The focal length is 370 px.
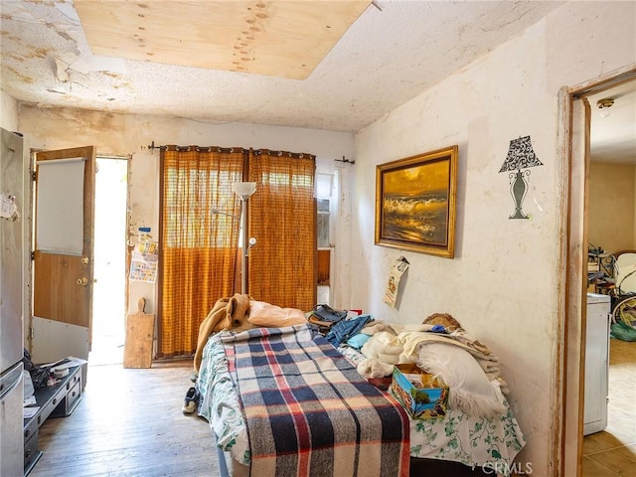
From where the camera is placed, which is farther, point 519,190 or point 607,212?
point 607,212

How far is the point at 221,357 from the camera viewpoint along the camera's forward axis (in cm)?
232

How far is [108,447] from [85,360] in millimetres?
1150

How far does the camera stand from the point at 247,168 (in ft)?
13.2

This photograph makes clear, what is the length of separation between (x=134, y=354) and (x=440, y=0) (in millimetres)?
3816

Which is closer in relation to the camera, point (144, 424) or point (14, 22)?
point (14, 22)

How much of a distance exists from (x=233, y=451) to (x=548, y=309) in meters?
1.65

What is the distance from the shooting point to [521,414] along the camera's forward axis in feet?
6.75

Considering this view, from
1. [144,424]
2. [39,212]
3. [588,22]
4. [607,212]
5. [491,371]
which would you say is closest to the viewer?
[588,22]

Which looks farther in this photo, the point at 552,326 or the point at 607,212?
the point at 607,212

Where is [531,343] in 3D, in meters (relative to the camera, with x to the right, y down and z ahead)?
(1.15, 0.57, 2.00)

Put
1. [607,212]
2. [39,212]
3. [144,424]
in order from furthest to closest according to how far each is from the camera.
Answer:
[607,212], [39,212], [144,424]

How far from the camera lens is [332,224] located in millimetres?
4465

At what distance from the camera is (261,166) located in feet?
13.3

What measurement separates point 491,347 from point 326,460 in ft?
4.19

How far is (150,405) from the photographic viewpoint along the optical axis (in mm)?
2883

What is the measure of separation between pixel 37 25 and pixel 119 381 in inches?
110

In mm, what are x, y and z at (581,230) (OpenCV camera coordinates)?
(1268, -41, 1783)

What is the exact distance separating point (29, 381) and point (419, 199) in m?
3.11

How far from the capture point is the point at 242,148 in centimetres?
405

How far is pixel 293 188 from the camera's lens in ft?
13.6

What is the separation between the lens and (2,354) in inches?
71.0

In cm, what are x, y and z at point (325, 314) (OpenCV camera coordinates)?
(6, 65, 320)
